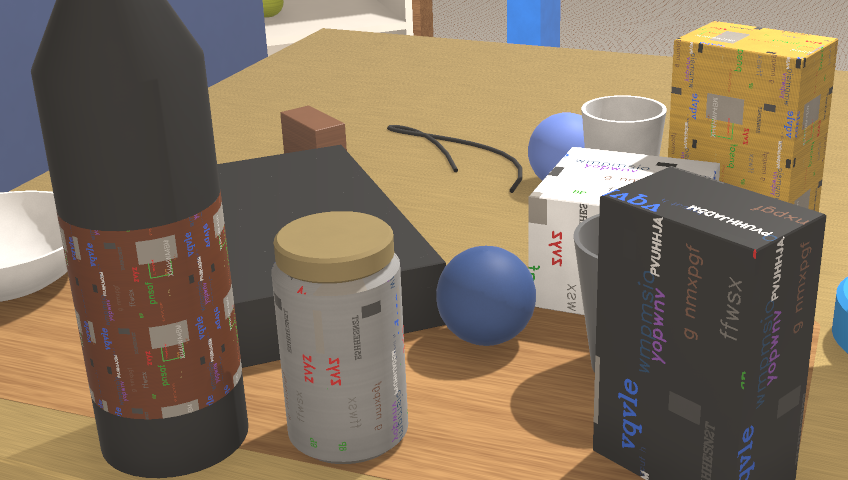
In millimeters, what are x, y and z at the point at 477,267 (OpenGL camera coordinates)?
(35, -18, -757)

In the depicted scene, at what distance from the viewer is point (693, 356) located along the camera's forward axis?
592mm

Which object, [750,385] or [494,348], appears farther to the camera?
[494,348]

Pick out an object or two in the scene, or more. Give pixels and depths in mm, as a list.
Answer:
- jar (340, 336): 631 mm

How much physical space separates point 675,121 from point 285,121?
0.40 metres

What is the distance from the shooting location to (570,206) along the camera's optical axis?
791 mm

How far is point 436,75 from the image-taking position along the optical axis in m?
1.35

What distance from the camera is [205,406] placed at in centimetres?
66.0

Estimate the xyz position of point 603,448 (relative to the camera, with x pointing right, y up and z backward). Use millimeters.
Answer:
(102, -119, -667)

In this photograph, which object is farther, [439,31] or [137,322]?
[439,31]

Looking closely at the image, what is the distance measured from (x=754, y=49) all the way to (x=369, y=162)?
41.7 centimetres

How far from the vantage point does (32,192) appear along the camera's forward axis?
0.95 m

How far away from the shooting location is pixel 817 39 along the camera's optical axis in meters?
0.82

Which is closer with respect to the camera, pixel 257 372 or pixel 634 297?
pixel 634 297

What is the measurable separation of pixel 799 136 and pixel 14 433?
0.55 meters

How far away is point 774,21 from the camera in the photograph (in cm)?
443.5

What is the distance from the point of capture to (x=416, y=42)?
4.879 feet

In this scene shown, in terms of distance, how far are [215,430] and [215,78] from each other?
92.9cm
